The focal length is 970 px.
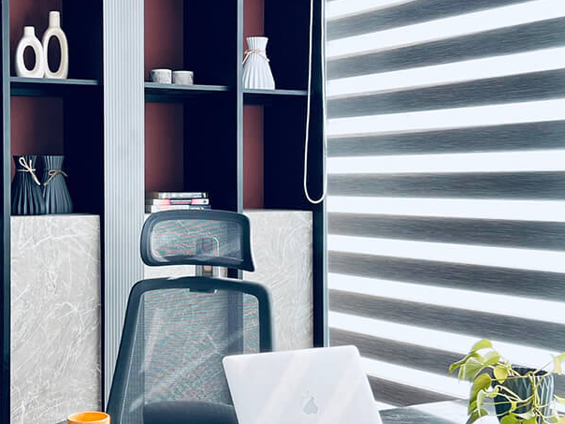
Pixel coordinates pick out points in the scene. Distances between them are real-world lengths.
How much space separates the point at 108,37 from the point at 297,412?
171 centimetres

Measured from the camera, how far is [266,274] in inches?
137

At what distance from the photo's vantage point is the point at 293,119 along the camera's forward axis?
3.74m

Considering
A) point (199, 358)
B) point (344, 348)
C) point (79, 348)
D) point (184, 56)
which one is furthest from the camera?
point (184, 56)

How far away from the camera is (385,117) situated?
3400 millimetres

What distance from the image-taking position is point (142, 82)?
10.6 ft

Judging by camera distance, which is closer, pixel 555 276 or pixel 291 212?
pixel 555 276

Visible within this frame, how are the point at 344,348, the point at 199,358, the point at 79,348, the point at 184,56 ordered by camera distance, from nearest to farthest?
the point at 344,348
the point at 199,358
the point at 79,348
the point at 184,56

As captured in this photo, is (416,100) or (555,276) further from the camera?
(416,100)

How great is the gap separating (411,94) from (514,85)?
1.53ft

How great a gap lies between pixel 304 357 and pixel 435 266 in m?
1.36

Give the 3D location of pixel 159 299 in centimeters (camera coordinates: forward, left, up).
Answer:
(256, 33, -23)

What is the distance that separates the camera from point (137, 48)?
10.6 feet

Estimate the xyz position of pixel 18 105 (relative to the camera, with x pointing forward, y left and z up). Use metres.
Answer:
(3.33, 0.93, 0.38)

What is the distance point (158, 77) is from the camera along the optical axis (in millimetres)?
3441

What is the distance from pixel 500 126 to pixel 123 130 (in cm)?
119

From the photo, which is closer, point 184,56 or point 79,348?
point 79,348

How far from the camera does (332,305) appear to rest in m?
3.66

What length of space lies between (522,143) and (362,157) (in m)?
0.76

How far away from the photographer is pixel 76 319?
3091 millimetres

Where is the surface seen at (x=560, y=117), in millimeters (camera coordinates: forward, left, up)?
(2745, -752, 260)

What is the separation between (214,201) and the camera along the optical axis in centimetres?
356

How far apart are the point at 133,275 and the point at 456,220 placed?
1053 millimetres
